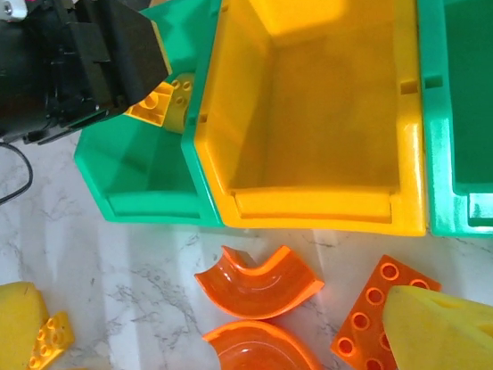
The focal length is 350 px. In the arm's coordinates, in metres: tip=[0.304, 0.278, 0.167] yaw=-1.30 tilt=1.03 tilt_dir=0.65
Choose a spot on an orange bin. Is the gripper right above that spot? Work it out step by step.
Orange bin: pixel (310, 203)
Going straight down, the gripper lands at: (343, 329)
Offset right in the picture ≈ -0.001 m
Offset up in the picture ≈ 0.067 m
Picture right, in the arm's axes = (cos(yaw), sin(yaw)) = (cos(-1.30), sin(-1.30)) = (0.267, -0.964)
Picture up, in the arm's axes = (-sin(yaw), cos(yaw)) = (0.964, 0.267)
Move = offset right × picture right + offset up × picture up = -0.001 × (0.267, -0.964) + 0.067 × (0.964, 0.267) = (0.064, 0.019) m
New position = tip + move = (0.304, 0.278) + (0.064, 0.019) = (0.368, 0.297) m
Distance to move = √(0.064² + 0.019²) = 0.067 m
Lined up (within 0.02 m)? 0.067 ≥ 0.02, so no
